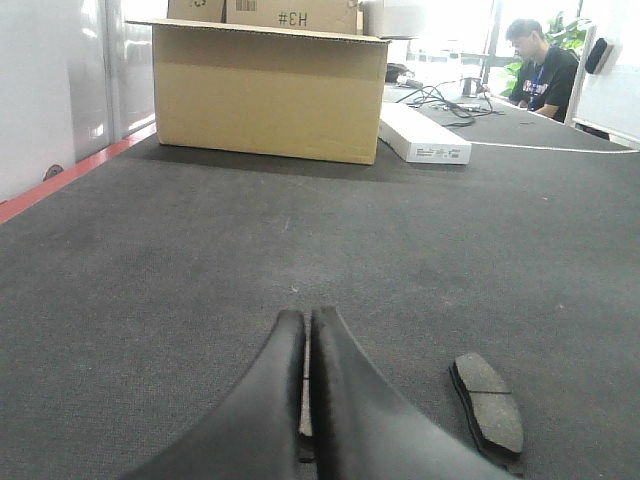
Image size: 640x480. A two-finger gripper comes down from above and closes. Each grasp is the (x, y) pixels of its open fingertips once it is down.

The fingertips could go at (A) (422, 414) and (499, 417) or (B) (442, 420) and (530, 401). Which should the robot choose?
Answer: B

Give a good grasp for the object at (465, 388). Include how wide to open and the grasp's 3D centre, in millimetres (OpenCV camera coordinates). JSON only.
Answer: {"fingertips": [[448, 402], [525, 408]], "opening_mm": 56, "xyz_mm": [132, 138, 364]}

